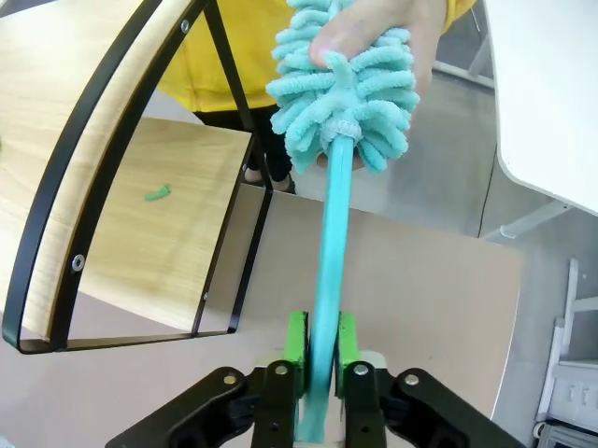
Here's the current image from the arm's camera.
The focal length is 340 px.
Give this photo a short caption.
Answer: Gripper and person holding a teal duster
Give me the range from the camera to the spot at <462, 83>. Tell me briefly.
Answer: Estimated at 59.2in.
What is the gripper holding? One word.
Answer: Duster
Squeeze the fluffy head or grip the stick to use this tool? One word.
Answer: Stick
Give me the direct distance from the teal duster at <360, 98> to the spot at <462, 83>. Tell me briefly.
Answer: ~69.2in
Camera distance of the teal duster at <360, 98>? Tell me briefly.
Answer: About 5.4in from the camera.
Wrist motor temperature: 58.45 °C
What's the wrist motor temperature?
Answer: The wrist motor temperature is 58.45 °C.
